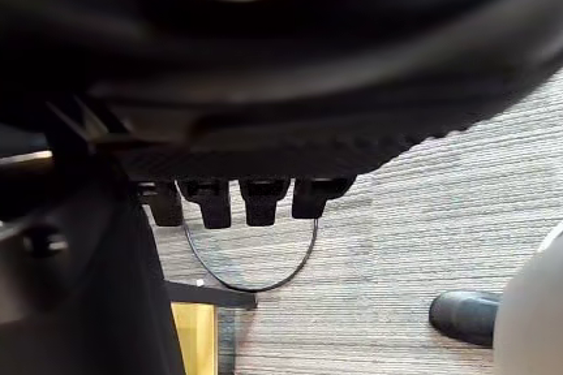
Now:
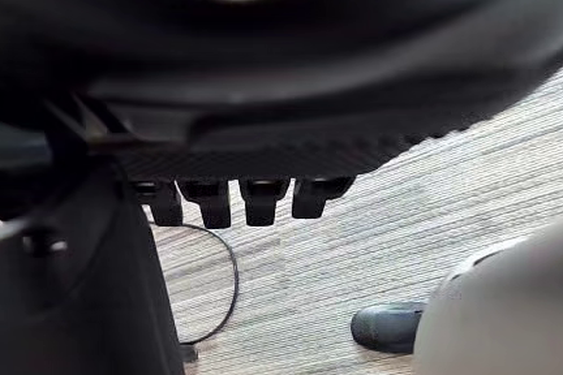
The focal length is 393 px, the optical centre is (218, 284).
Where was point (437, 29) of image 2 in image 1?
on the gripper
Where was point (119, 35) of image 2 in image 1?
on the gripper
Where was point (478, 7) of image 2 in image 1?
on the gripper
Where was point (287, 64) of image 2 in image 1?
on the gripper
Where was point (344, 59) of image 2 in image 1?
on the gripper
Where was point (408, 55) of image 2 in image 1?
on the gripper
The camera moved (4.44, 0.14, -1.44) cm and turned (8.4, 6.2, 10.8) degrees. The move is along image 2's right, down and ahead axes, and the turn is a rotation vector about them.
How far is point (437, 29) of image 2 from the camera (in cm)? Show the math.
Match in image 1: it moves with the camera, so can't triangulate
Estimated depth: about 4.1 cm
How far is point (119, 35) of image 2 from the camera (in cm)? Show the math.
Match in image 1: it moves with the camera, so can't triangulate
Estimated depth: about 4.1 cm
